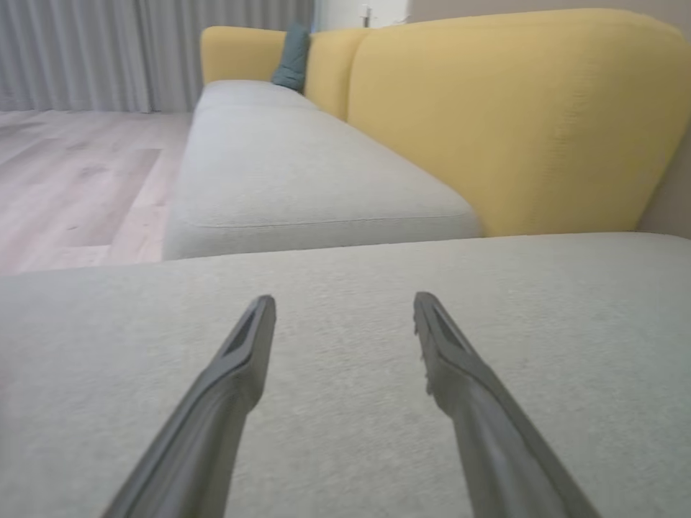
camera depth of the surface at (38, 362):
22.3 cm
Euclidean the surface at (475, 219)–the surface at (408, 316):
46.9 cm
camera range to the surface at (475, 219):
69.2 cm
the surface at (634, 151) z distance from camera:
60.2 cm
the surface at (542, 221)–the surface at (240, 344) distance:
68.3 cm
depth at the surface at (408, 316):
28.8 cm
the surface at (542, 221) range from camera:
64.3 cm
